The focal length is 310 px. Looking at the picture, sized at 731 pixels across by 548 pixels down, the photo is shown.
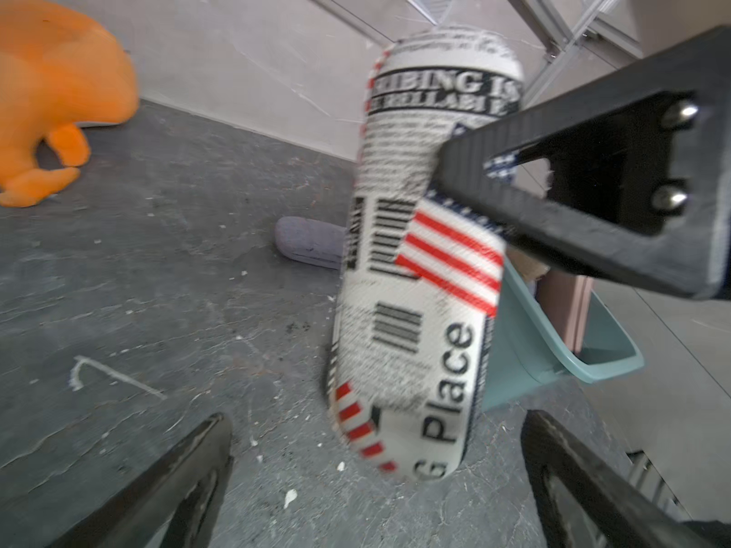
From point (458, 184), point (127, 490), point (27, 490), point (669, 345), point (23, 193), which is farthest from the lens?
point (669, 345)

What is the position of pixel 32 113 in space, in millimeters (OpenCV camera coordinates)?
(-312, -141, 295)

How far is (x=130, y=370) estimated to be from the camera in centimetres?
25.9

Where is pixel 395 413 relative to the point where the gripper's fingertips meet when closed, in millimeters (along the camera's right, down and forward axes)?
(6, -2, 10)

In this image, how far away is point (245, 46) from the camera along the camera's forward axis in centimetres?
48.2

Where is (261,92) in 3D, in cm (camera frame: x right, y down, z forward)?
(-18.4, -30.3, 54.2)

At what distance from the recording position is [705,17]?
7.3 centimetres

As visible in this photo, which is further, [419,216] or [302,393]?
[302,393]

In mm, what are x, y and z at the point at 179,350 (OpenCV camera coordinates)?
(-166, 64, 285)

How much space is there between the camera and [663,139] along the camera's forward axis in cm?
7.6

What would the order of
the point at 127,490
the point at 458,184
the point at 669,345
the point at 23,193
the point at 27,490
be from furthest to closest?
the point at 669,345, the point at 23,193, the point at 27,490, the point at 458,184, the point at 127,490

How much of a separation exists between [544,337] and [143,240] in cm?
41.7

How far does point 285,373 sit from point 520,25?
0.772 m

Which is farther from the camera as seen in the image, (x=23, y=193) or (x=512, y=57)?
(x=23, y=193)

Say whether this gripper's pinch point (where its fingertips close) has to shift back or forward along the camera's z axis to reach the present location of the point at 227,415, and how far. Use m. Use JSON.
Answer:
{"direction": "forward", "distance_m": 0.177}

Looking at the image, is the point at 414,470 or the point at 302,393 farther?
the point at 302,393

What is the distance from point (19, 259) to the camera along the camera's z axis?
265mm

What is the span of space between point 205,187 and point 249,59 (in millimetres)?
235

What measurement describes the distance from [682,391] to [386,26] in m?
0.817

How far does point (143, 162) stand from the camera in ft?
1.268

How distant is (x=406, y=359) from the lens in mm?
104

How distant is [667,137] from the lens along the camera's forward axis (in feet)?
0.248

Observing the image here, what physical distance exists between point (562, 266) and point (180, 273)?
0.342 m

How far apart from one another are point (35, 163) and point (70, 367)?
0.196 meters

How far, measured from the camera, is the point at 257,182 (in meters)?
0.474

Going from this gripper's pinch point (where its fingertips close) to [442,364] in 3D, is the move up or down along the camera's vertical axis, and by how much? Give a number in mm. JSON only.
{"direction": "up", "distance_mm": 19}

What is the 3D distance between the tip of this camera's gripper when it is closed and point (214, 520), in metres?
0.050
